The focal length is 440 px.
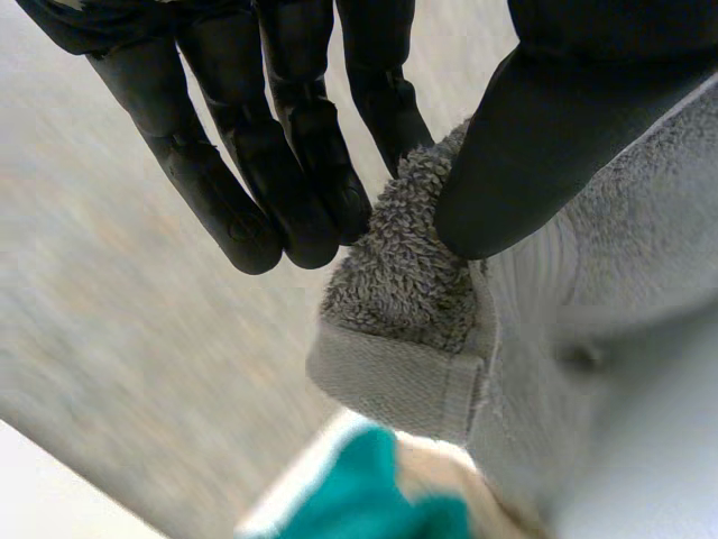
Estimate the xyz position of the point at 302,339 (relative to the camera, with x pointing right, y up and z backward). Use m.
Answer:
(-0.092, -0.106, -0.704)

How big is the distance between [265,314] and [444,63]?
1.694ft

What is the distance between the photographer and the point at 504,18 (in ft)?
2.591

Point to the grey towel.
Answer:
(404, 292)

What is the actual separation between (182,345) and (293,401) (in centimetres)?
19.6

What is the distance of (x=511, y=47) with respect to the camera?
80.3cm

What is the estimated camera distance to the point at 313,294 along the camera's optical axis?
705 millimetres

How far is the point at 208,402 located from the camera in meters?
0.656

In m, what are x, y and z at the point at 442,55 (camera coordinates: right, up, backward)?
(0.140, 0.370, -0.744)

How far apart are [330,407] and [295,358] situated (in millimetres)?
108

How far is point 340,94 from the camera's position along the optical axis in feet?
2.223

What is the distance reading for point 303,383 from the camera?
712mm

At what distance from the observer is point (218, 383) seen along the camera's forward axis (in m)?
0.658

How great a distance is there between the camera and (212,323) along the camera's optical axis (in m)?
0.646
